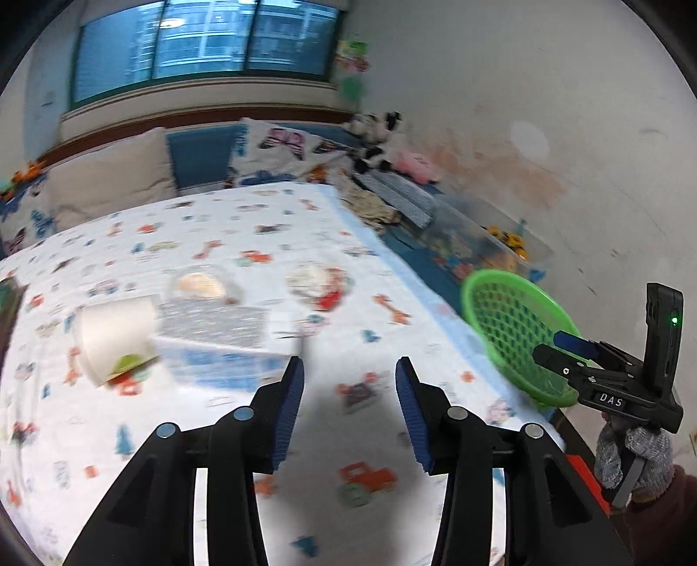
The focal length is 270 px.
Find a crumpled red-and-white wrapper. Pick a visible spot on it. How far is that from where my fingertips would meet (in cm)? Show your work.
Where the fingertips would meet: pixel (346, 366), depth ≈ 13.1 cm
Crumpled red-and-white wrapper: pixel (320, 285), depth ≈ 26.0 cm
Forward = object depth - fingertip depth = 26.0 - 13.1 = 12.9 cm
Right of the fingertips ≈ -2.5 cm
Down from the fingertips ≈ -4.5 cm
Total distance = √(forward² + right² + down²) = √(12.9² + (-2.5)² + (-4.5)²) = 13.9 cm
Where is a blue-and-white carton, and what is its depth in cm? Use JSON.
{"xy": [214, 344], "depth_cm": 16.0}
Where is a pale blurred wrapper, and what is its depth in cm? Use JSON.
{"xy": [198, 285], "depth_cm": 25.0}
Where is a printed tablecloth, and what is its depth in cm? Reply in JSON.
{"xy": [218, 244], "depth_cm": 35.0}
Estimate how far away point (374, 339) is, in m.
0.276
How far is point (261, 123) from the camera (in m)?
0.973
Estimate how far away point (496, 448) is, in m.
0.063
